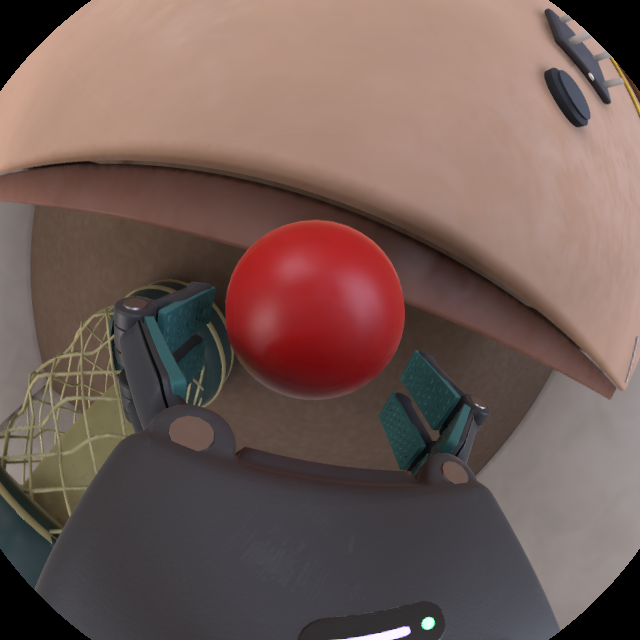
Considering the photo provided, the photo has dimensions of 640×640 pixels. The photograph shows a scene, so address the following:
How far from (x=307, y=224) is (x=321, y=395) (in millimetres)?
44

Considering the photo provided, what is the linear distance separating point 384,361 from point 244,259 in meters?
0.044

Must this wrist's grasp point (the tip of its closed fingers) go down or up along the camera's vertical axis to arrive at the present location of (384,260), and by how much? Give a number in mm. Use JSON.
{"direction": "up", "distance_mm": 37}

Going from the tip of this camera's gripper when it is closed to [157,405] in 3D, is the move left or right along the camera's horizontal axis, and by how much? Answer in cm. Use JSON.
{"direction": "left", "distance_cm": 2.7}

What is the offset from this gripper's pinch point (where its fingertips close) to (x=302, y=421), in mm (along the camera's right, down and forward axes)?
(-80, 484, 981)

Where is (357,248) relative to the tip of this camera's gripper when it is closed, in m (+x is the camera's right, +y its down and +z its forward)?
(0.016, -0.039, -0.076)

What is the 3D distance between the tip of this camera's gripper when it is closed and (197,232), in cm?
12.2

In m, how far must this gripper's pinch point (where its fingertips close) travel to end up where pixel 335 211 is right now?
0.102

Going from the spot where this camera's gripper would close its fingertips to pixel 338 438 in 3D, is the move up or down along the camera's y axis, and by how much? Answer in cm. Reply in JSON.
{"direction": "down", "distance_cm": 61.3}

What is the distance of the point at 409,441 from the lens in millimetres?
103

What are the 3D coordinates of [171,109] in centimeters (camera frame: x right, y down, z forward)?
(-9.3, -13.1, 8.5)

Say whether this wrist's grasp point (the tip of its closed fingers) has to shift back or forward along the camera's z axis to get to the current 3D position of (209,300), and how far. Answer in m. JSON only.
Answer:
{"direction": "back", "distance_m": 0.020}

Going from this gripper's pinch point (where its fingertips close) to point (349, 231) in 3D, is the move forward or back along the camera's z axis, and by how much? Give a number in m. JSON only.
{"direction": "back", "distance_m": 0.072}

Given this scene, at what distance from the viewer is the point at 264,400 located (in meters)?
1.056

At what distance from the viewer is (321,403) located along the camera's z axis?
107.4 centimetres

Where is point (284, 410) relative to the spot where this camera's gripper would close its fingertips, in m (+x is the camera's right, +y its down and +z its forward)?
(-0.164, 0.414, 0.953)

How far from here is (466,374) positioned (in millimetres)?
1075

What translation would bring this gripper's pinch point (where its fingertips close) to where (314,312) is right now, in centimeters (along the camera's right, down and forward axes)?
(0.6, -2.4, -7.8)

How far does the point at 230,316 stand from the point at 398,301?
0.135 feet

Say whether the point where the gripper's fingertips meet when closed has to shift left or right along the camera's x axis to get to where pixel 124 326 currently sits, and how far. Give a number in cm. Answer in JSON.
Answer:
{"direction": "left", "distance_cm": 5.4}
